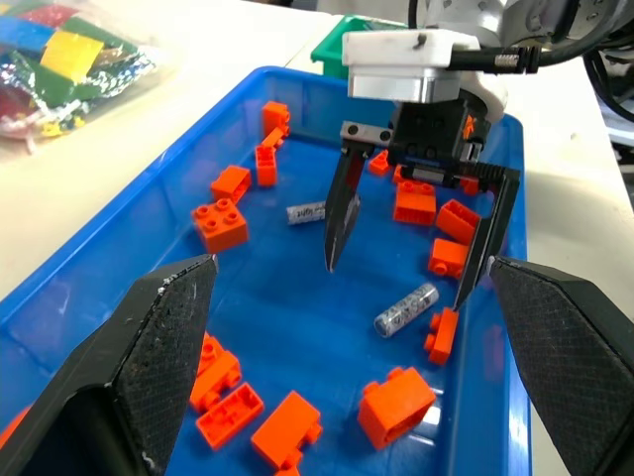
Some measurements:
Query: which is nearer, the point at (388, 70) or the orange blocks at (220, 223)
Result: The point at (388, 70) is closest.
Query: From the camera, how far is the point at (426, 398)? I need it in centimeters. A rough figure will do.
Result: The point at (426, 398) sits about 18 centimeters away.
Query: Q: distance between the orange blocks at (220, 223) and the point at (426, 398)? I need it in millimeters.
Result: I get 171 millimeters.
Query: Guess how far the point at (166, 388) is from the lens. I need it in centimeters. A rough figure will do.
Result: I'd estimate 7 centimeters.
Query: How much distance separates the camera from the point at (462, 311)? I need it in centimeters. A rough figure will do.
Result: Its depth is about 24 centimeters.
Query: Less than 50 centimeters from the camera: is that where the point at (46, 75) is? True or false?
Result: true
